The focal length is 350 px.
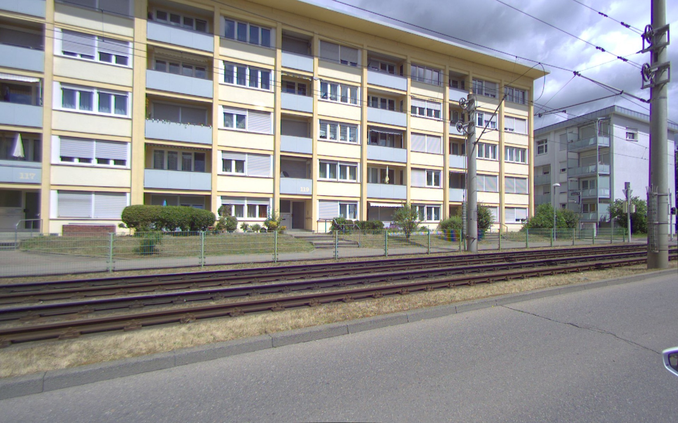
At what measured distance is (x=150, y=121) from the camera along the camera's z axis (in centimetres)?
1904

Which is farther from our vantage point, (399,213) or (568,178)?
(568,178)

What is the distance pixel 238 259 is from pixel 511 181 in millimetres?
27454

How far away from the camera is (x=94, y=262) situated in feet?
36.6

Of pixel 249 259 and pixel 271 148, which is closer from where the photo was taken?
pixel 249 259

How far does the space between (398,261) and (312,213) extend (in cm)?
1190

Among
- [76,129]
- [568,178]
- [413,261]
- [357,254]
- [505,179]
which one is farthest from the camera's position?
[568,178]

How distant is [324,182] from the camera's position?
77.2ft

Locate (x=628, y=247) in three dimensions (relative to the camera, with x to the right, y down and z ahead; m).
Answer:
(16.91, 1.88, 20.49)

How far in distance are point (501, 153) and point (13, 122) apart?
32.8 m

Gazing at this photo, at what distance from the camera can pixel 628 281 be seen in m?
8.10

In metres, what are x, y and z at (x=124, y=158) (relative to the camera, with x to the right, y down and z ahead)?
(-11.70, -2.88, 18.72)

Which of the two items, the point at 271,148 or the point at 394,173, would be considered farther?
the point at 394,173

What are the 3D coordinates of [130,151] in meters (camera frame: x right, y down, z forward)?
(-11.29, -3.23, 18.56)

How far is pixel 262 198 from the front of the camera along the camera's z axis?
71.9 ft

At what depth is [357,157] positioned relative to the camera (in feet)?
80.9

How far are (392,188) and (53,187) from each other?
1994cm

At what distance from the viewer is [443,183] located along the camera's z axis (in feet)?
91.2

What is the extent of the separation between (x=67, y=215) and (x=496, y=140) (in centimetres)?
3110

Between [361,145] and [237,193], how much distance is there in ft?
29.8

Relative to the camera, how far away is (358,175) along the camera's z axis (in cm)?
2472

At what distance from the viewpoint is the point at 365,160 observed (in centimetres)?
2598

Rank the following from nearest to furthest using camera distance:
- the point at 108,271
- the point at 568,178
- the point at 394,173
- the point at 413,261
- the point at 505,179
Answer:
the point at 108,271, the point at 413,261, the point at 394,173, the point at 505,179, the point at 568,178
